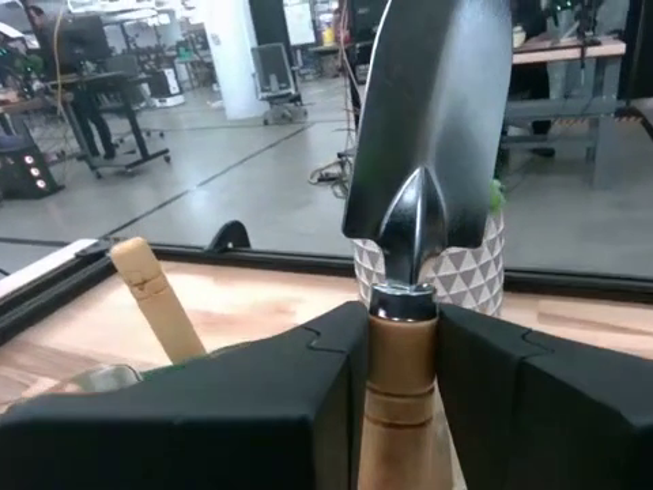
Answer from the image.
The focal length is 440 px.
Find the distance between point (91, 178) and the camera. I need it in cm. 465
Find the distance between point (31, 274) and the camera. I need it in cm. 66
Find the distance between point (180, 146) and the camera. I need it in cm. 518
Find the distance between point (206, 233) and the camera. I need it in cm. 296
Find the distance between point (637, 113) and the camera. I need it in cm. 376
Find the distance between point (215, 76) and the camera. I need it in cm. 529
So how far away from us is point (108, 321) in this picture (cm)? 52
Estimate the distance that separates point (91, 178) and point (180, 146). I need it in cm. 99
